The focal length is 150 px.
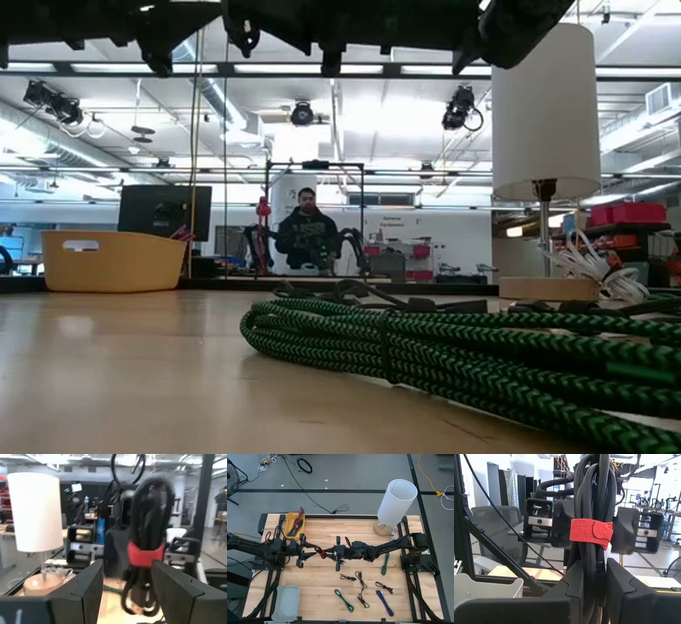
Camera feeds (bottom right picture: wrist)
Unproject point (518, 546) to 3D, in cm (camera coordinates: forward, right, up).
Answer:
(149.9, -46.2, -7.5)

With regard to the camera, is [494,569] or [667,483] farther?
[667,483]

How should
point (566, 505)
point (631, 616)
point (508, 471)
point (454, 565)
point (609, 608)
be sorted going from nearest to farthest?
point (631, 616)
point (609, 608)
point (566, 505)
point (454, 565)
point (508, 471)

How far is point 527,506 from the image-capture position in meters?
0.209

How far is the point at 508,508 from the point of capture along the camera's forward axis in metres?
1.451

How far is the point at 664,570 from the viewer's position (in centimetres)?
227.8

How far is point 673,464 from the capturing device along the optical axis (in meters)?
4.167

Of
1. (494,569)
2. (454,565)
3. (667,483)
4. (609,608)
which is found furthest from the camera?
(667,483)

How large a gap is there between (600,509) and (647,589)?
0.053 metres

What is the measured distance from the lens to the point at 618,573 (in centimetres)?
7.9

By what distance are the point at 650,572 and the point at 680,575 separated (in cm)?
69.1

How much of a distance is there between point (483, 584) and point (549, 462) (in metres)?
5.388

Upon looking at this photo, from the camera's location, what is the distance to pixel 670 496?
4259 mm

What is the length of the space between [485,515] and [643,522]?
131.7 centimetres

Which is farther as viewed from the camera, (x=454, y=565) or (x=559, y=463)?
(x=559, y=463)

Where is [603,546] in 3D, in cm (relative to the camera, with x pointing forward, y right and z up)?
(9.1, 2.2, -0.4)

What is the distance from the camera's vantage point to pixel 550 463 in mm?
5114

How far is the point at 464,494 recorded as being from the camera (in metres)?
0.415

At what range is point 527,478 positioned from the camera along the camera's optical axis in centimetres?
522.9

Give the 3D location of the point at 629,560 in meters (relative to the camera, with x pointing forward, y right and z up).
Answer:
(2.888, 1.200, -0.417)

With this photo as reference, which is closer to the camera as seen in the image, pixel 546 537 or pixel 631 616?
pixel 631 616

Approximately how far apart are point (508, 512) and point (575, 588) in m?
1.502
